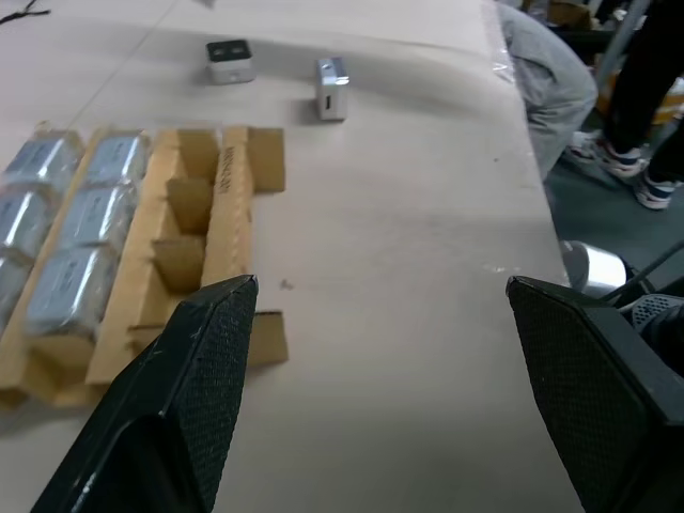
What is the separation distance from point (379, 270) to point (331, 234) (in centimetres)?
4.2

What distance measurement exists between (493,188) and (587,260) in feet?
0.497

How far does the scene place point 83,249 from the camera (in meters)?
0.211

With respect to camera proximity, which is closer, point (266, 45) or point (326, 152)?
point (326, 152)

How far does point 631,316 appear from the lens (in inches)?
12.70

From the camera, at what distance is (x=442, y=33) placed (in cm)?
46.1

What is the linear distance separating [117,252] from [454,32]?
0.430 meters

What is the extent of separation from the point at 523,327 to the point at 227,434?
6.7 centimetres

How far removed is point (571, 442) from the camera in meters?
0.076

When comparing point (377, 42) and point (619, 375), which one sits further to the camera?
point (377, 42)

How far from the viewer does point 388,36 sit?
0.450 meters

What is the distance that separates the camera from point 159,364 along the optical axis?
0.209 feet

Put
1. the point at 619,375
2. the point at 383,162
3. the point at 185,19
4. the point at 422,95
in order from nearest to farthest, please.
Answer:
the point at 619,375
the point at 383,162
the point at 422,95
the point at 185,19

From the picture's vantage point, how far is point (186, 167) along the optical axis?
28.5 centimetres

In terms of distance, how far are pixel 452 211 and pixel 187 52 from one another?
31.2 centimetres

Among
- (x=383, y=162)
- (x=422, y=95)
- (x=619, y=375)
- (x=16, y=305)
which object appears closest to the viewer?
(x=619, y=375)

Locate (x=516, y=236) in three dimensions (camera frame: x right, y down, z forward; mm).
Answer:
(121, -19, 287)

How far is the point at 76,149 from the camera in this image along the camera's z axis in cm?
26.5

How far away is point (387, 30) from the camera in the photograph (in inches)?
18.04

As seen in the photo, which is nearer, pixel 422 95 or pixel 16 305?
pixel 16 305

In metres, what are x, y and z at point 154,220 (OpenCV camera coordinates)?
(-0.104, -0.024, 0.235)

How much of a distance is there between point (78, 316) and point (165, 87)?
0.266 m

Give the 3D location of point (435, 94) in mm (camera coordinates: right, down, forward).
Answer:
(89, -158, 388)
